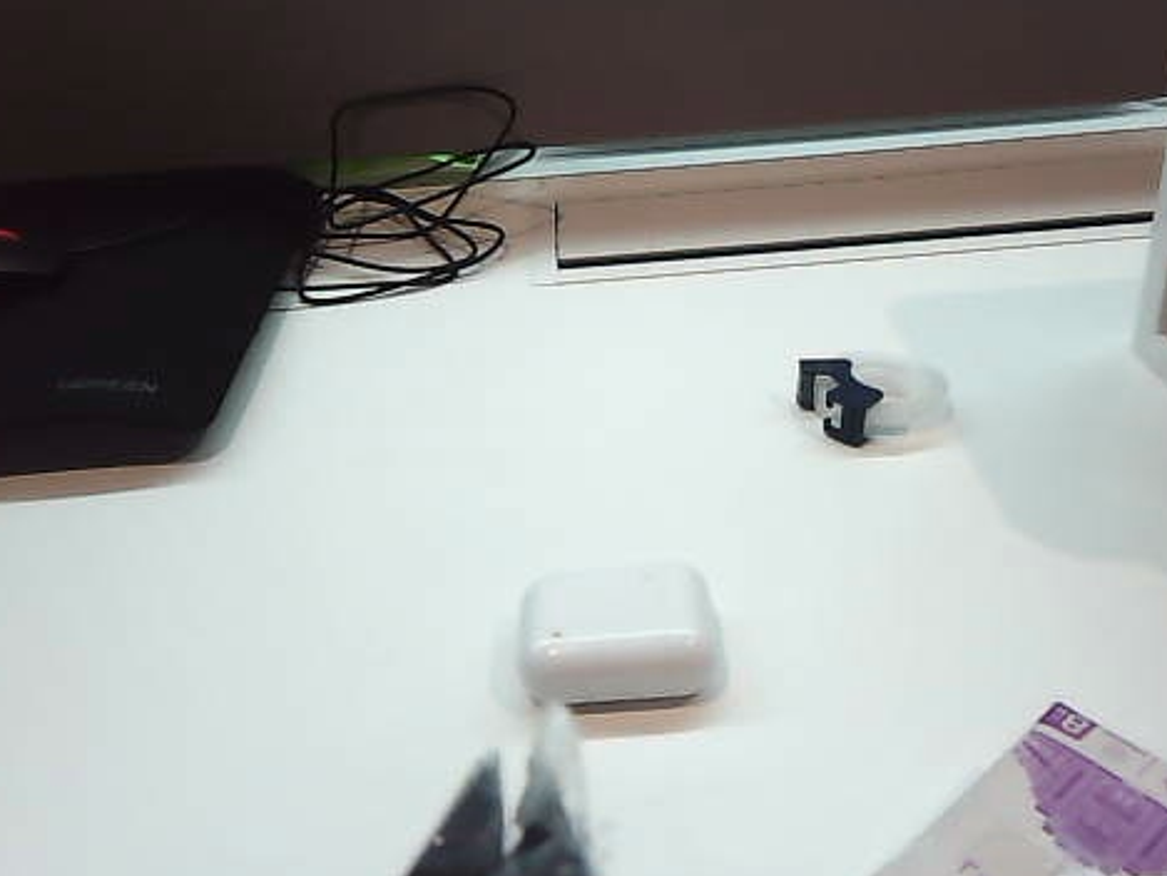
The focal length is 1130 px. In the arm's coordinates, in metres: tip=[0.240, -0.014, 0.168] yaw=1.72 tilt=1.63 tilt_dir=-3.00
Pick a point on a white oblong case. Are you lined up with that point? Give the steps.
White oblong case: pixel (620, 635)
Going straight down, the gripper lands: below the image
Error right in the image: about -0.003 m
Error up in the image: about 0.174 m
Image right, in the arm's axes = (cos(yaw), sin(yaw)) = (cos(1.72), sin(1.72)) = (-0.149, 0.989)
Image up, in the arm's axes = (-sin(yaw), cos(yaw)) = (-0.989, -0.149)
Move = error right * image right + error up * image up = -0.003 * (-0.149, 0.989) + 0.174 * (-0.989, -0.149) = (-0.172, -0.029) m
Target = tip + move = (0.240, -0.014) + (-0.172, -0.029) = (0.068, -0.043) m
Distance to move = sqrt((-0.172)^2 + (-0.029)^2) = 0.174 m
Lined up (within 0.02 m)? 0.174 >= 0.02, so no
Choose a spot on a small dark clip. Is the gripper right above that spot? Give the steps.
Small dark clip: pixel (864, 399)
Going straight down, the gripper lands: below the image
Error right in the image: about 0.085 m
Error up in the image: about 0.298 m
Image right, in the arm's axes = (cos(yaw), sin(yaw)) = (cos(1.72), sin(1.72)) = (-0.149, 0.989)
Image up, in the arm's axes = (-sin(yaw), cos(yaw)) = (-0.989, -0.149)
Move = error right * image right + error up * image up = 0.085 * (-0.149, 0.989) + 0.298 * (-0.989, -0.149) = (-0.307, 0.040) m
Target = tip + move = (0.240, -0.014) + (-0.307, 0.040) = (-0.067, 0.026) m
Distance to move = sqrt((-0.307)^2 + 0.040^2) = 0.310 m
Lined up (within 0.02 m)? 0.310 >= 0.02, so no
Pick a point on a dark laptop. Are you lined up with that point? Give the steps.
Dark laptop: pixel (31, 337)
Going straight down, the gripper lands: below the image
Error right in the image: about -0.251 m
Error up in the image: about 0.358 m
Image right, in the arm's axes = (cos(yaw), sin(yaw)) = (cos(1.72), sin(1.72)) = (-0.149, 0.989)
Image up, in the arm's axes = (-sin(yaw), cos(yaw)) = (-0.989, -0.149)
Move = error right * image right + error up * image up = -0.251 * (-0.149, 0.989) + 0.358 * (-0.989, -0.149) = (-0.317, -0.302) m
Target = tip + move = (0.240, -0.014) + (-0.317, -0.302) = (-0.077, -0.316) m
Distance to move = sqrt((-0.317)^2 + (-0.302)^2) = 0.438 m
Lined up (within 0.02 m)? 0.438 >= 0.02, so no
